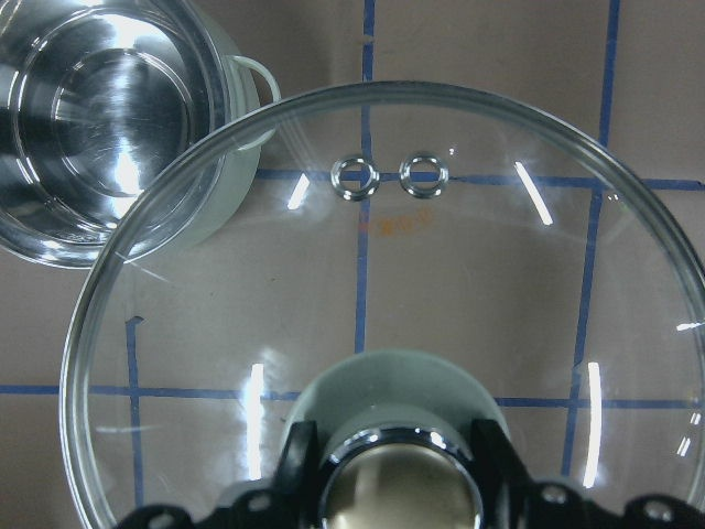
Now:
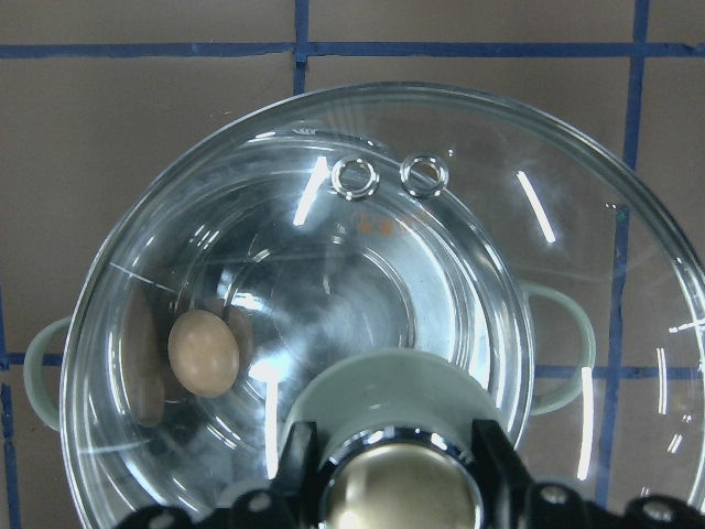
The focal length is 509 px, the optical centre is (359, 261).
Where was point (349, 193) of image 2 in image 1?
moved
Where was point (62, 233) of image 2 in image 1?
out of view
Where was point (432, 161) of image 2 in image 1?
moved
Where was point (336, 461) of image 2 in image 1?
moved
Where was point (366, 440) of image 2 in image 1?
moved
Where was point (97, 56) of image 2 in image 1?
out of view
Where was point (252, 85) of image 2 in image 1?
out of view
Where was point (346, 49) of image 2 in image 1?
out of view
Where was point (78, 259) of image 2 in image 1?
out of view
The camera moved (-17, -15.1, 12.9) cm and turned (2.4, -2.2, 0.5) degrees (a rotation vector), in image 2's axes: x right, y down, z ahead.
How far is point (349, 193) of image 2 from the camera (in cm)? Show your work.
Same point in image 1: it moved, so can't triangulate
Depth: about 22.2 cm
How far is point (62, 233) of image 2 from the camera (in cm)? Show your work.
Same point in image 1: out of view, so can't triangulate
Depth: about 39.4 cm
